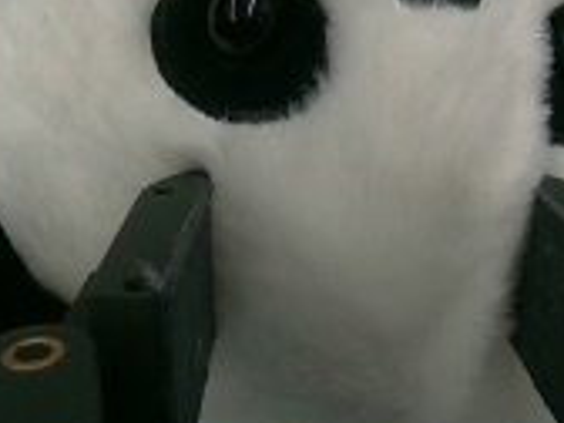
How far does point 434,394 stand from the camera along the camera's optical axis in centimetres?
10.5

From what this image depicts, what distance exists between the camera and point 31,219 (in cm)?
10.6

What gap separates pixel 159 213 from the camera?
0.289ft

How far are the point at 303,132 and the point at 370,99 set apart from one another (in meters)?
0.011

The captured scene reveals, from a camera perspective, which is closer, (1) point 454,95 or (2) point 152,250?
(2) point 152,250

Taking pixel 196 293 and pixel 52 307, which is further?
pixel 52 307

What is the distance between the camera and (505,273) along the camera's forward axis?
0.317 ft

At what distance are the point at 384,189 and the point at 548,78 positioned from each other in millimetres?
26

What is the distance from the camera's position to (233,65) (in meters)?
0.096

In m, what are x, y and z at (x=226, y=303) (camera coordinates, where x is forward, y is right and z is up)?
(0.106, -0.008, -0.013)

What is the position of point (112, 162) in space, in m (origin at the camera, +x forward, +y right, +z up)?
(0.101, -0.023, 0.007)

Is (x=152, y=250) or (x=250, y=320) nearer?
(x=152, y=250)

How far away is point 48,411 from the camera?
0.194ft

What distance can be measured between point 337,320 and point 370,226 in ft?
0.049

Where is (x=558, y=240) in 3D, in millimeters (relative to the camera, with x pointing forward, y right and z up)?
(86, 33, -3)

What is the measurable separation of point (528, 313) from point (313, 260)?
2.9 cm

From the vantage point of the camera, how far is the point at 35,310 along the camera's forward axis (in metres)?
0.114

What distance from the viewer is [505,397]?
0.347ft

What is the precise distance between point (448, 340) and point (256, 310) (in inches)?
1.06

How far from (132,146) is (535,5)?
0.056 metres

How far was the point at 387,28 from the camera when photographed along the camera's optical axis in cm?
10.0
